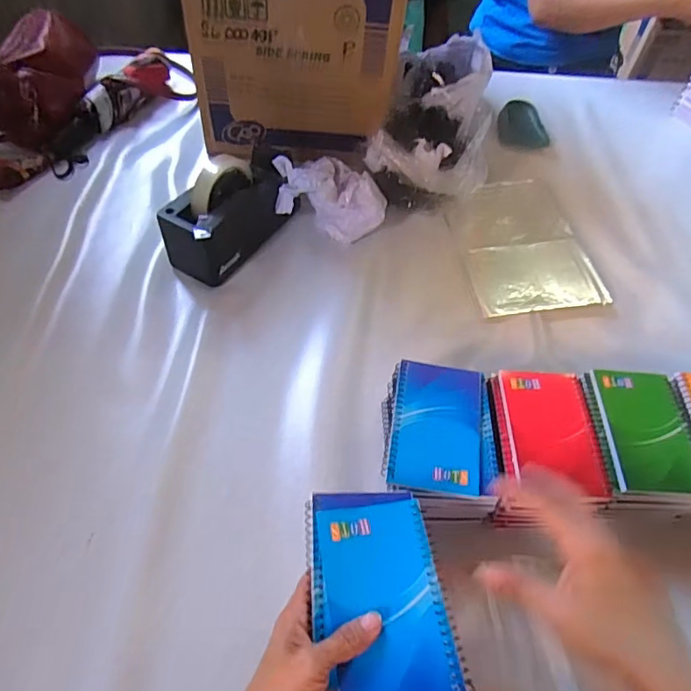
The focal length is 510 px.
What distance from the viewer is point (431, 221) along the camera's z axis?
0.74m

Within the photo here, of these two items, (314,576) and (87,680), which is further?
(87,680)

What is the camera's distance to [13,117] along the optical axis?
2.446ft

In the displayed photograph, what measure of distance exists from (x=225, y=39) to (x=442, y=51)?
16.74 inches

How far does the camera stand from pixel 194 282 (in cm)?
64.7

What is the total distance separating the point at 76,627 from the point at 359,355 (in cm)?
37.7

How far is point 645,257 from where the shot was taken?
28.95 inches

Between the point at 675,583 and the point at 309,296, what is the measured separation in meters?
0.49

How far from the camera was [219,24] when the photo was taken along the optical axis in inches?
25.41

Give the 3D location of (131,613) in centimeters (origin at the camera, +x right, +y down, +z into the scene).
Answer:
(-18.5, 23.2, 44.1)

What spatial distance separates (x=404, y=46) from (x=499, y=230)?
0.39 m

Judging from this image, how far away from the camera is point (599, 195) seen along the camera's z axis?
2.586 ft

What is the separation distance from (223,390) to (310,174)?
0.29 metres

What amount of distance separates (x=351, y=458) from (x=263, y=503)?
10.1cm

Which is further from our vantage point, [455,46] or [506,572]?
[455,46]

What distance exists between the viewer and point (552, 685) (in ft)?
1.38

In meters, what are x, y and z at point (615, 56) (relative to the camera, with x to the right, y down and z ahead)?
(0.586, -0.628, 1.109)

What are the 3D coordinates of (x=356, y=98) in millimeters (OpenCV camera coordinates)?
(15, -338, 700)

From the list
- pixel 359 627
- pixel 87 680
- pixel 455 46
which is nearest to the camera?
pixel 359 627

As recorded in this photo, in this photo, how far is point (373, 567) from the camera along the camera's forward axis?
374 mm

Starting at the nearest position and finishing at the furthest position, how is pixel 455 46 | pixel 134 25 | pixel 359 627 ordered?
pixel 359 627, pixel 455 46, pixel 134 25

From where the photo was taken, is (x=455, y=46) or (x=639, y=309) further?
(x=455, y=46)

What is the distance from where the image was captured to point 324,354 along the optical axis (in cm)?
60.5
